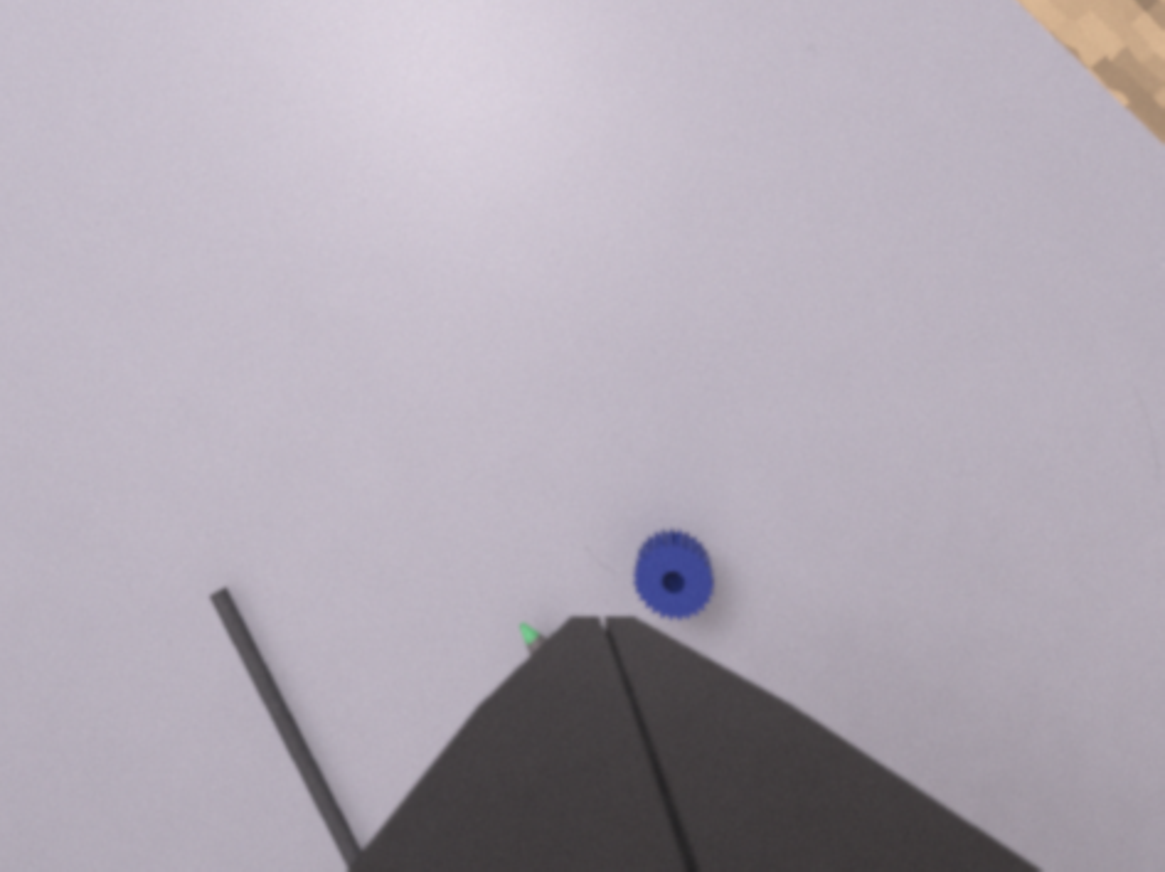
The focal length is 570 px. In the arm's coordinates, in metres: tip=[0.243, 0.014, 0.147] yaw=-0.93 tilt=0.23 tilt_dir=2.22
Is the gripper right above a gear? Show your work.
Gear: pixel (673, 587)
Going straight down, the gripper lands at: (634, 508)
Error right in the image ≈ 0.011 m
Error up in the image ≈ -0.019 m
Image right, in the arm's axes = (cos(yaw), sin(yaw)) = (cos(-0.93), sin(-0.93)) = (0.598, -0.802)
Image up, in the arm's axes = (-sin(yaw), cos(yaw)) = (0.802, 0.598)
Move = error right · image right + error up · image up = 0.011 · (0.598, -0.802) + (-0.019) · (0.802, 0.598) = (-0.009, -0.020) m
Goal = tip + move = (0.243, 0.014) + (-0.009, -0.020) = (0.234, -0.006) m
Distance to move = √((-0.009)² + (-0.020)²) = 0.022 m
Lined up (within 0.02 m)? 0.022 ≥ 0.02, so no
